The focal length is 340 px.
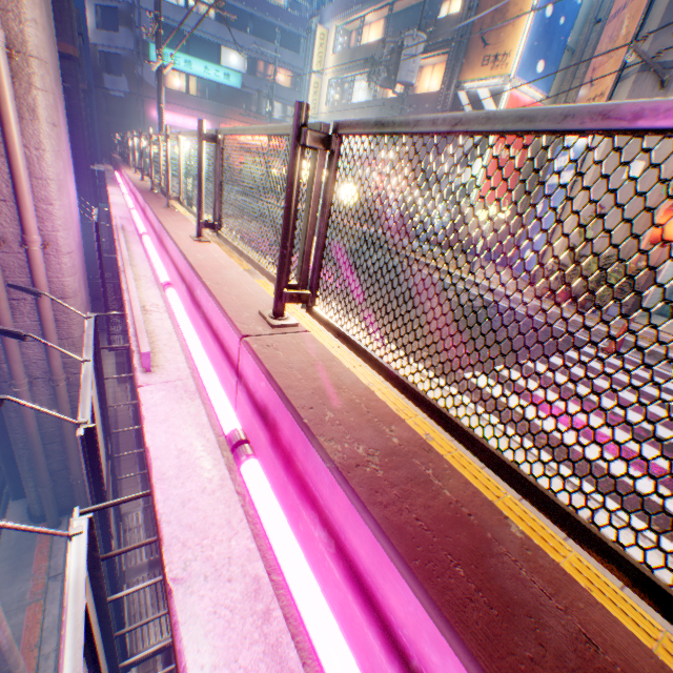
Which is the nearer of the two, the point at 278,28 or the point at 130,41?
the point at 130,41

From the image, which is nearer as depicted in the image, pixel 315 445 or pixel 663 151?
pixel 315 445

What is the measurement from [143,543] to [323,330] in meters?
3.11

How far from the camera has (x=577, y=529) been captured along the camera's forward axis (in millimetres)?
1020

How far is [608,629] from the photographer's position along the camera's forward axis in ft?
2.96

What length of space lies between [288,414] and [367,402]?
1.30ft

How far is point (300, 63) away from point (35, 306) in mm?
39438

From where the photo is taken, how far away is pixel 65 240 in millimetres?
5766

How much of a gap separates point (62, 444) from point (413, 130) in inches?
354

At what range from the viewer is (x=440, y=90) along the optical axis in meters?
16.2

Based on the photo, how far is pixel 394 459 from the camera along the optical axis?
134 cm

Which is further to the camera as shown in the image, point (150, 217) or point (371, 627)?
point (150, 217)

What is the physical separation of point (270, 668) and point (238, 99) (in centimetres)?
4176

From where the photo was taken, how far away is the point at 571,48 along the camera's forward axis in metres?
14.4

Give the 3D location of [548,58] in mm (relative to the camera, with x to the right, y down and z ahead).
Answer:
(8717, -11443, 13844)

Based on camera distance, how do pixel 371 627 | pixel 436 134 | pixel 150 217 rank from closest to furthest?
pixel 371 627, pixel 436 134, pixel 150 217

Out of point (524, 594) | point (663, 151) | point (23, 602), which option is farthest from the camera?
point (663, 151)

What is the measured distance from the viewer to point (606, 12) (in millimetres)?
13211

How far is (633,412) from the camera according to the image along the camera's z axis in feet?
15.5

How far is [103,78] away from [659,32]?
37826 millimetres

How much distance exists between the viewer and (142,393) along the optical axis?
260 cm

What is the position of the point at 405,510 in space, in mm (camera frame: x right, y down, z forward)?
(232, 585, 1132)

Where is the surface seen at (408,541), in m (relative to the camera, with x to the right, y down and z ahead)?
(0.22, 0.63, 1.03)
